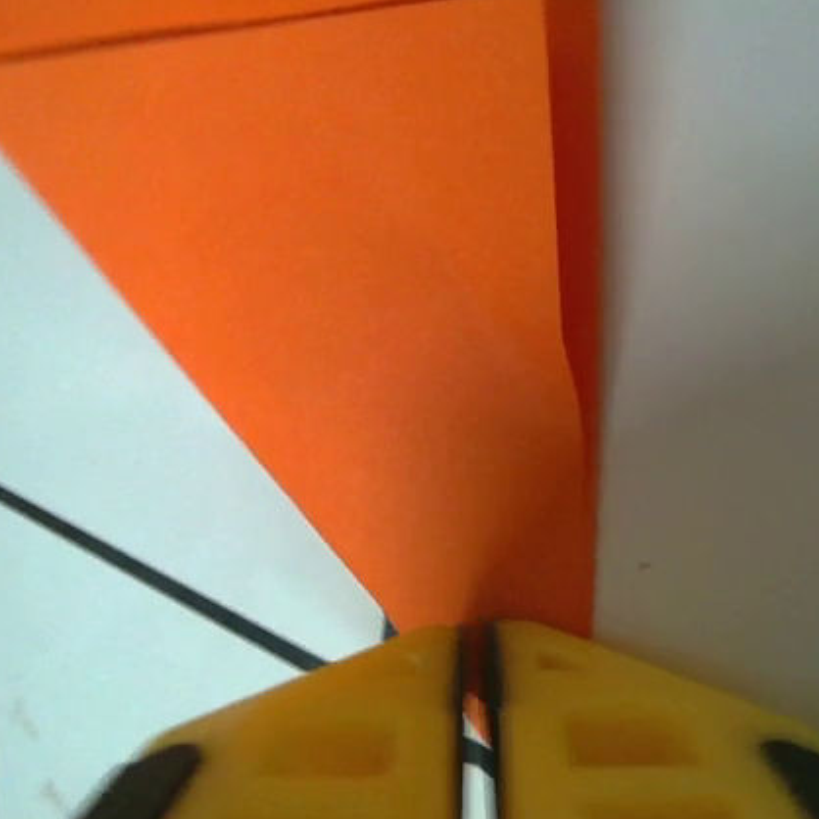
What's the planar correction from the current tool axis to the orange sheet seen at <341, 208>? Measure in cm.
1.6 centimetres to the left, 5.0 centimetres up
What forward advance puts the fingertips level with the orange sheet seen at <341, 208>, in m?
0.019 metres
